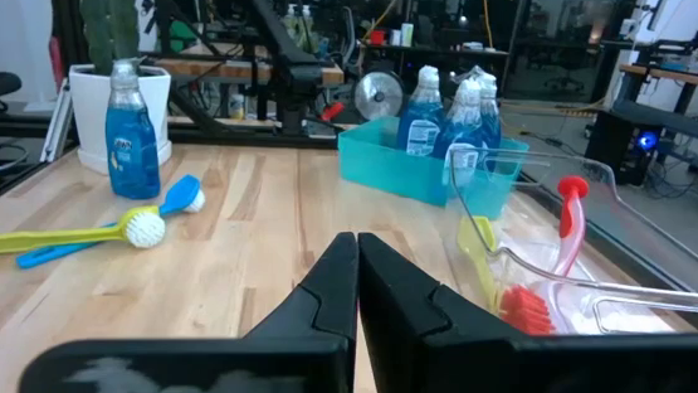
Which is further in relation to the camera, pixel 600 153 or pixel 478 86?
pixel 600 153

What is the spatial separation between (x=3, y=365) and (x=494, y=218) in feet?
1.685

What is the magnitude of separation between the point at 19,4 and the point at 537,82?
461.1 centimetres

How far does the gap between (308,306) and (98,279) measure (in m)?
0.366

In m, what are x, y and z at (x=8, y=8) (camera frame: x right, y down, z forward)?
(-2.501, -1.380, 2.817)

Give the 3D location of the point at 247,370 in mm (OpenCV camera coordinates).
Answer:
(-8, 14, 34)

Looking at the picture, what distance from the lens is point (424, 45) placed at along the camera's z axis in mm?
3941

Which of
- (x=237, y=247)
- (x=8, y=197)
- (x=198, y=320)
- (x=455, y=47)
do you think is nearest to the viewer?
(x=198, y=320)

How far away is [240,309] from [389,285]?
0.291 metres

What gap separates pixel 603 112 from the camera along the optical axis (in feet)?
10.829

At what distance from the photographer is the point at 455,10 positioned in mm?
3878

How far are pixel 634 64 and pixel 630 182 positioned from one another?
94.5 cm

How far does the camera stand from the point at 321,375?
0.112 feet

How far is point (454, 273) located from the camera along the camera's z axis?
0.419 m

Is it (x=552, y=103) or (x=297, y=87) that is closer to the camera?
(x=297, y=87)

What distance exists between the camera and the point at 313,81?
705mm

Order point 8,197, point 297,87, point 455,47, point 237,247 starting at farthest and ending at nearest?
point 455,47
point 297,87
point 8,197
point 237,247

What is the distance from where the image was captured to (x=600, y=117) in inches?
131.07

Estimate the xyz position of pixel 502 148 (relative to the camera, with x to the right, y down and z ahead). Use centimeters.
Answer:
(21.4, -6.8, 58.2)

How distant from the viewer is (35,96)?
122.10 inches

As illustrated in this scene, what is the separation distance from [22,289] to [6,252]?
70 mm

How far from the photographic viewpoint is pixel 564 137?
13.006 feet

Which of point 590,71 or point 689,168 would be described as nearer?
point 689,168
